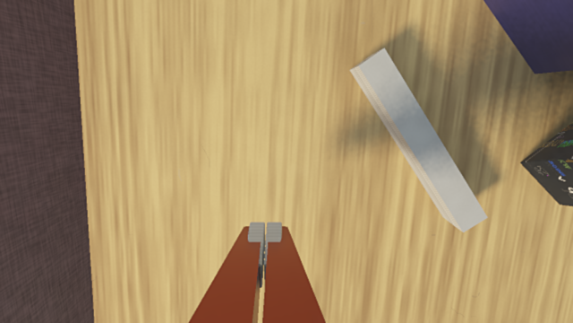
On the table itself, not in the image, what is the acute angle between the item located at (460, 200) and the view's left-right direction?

55 deg

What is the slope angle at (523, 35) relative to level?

90 deg

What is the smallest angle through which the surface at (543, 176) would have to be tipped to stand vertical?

0 deg

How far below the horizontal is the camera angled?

79 deg

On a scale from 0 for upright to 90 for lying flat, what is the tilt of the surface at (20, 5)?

0 deg

